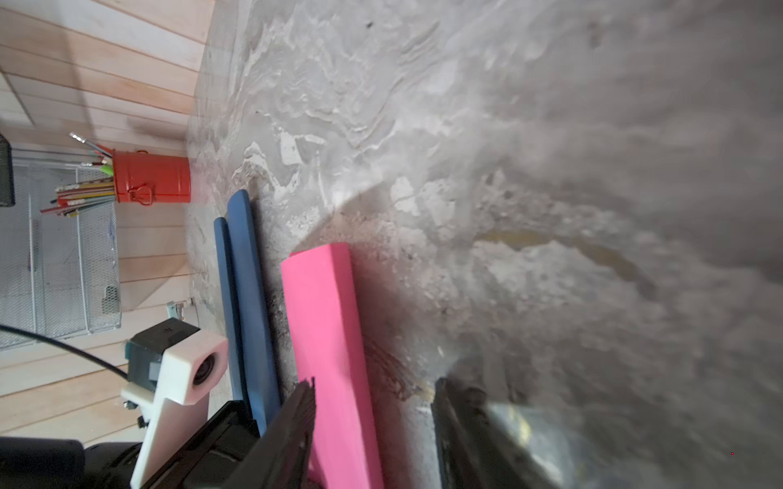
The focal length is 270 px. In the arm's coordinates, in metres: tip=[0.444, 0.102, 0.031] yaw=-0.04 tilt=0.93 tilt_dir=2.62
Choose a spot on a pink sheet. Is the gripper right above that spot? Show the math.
Pink sheet: at (322, 309)
Where the gripper would land: (418, 376)
Error right in the image ≈ -0.048 m
Error up in the image ≈ 0.016 m
Image right, in the arm's axes = (cos(yaw), sin(yaw)) = (cos(-0.04), sin(-0.04)) = (0.999, -0.040)
Image up, in the arm's axes = (-sin(yaw), cos(yaw)) = (0.040, 0.999)
Move = error right × image right + error up × image up = -0.048 × (0.999, -0.040) + 0.016 × (0.040, 0.999) = (-0.047, 0.018) m
Goal = tip + move = (0.444, 0.102) + (-0.047, 0.018) = (0.397, 0.120) m
Length of the move = √((-0.047)² + 0.018²) = 0.050 m
Lined up (within 0.02 m)? 0.050 ≥ 0.02, so no
